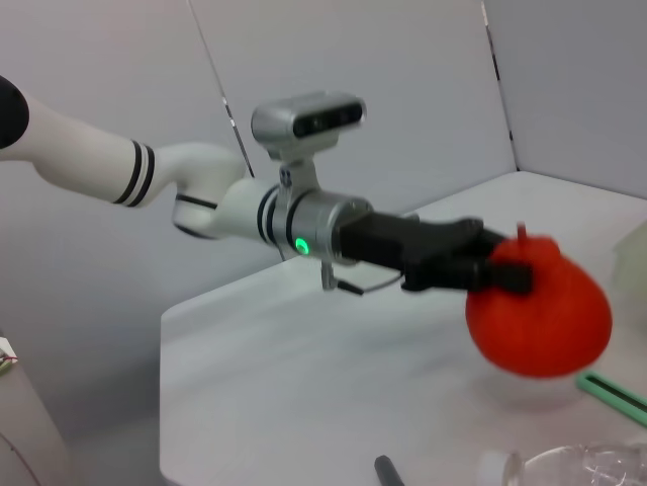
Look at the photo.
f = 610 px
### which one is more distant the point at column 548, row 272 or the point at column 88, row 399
the point at column 88, row 399

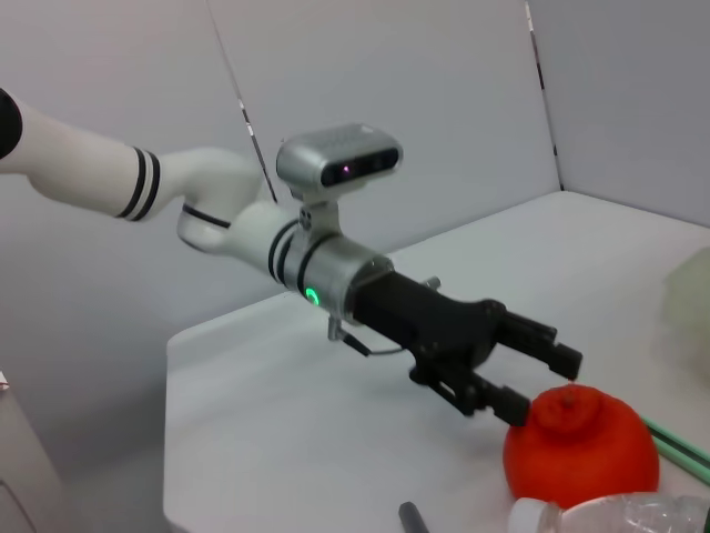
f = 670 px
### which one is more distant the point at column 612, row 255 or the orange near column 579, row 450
the point at column 612, row 255

